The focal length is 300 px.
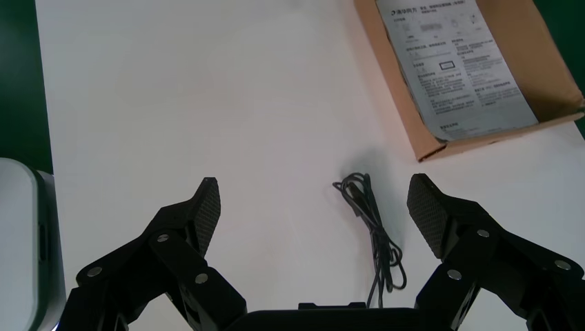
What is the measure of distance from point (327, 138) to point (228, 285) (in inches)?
10.62

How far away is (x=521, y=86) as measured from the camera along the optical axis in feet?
1.301

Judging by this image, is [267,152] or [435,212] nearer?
[435,212]

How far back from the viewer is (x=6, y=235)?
275 mm

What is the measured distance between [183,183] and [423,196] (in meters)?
0.235

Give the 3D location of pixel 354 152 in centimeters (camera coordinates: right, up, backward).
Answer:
(6.6, 1.9, -33.5)

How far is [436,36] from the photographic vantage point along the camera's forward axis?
0.399 m

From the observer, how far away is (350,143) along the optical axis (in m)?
0.338

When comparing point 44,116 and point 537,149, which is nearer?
point 44,116

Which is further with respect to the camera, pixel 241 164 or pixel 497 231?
pixel 241 164

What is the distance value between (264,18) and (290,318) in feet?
1.219

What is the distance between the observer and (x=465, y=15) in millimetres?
417

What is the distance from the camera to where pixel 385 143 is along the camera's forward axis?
1.130 ft

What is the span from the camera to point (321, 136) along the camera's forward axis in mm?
334

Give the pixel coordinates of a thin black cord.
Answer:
(370, 214)

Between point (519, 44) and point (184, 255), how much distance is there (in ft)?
1.592

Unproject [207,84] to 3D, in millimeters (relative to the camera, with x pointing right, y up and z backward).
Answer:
(-96, 93, -331)

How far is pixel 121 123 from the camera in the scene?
305mm
